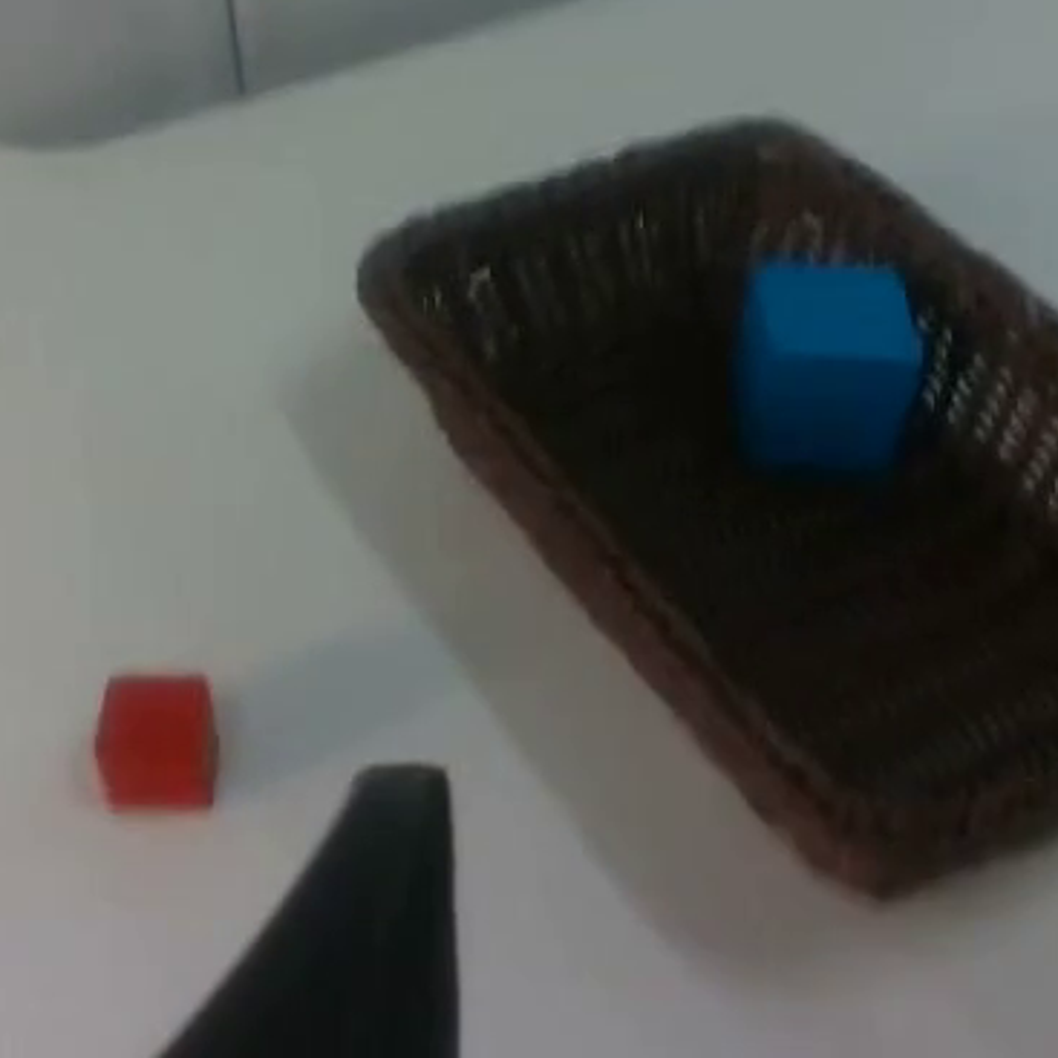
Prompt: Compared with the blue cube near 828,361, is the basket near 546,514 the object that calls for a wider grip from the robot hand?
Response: yes

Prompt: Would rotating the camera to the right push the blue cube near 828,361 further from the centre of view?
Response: no

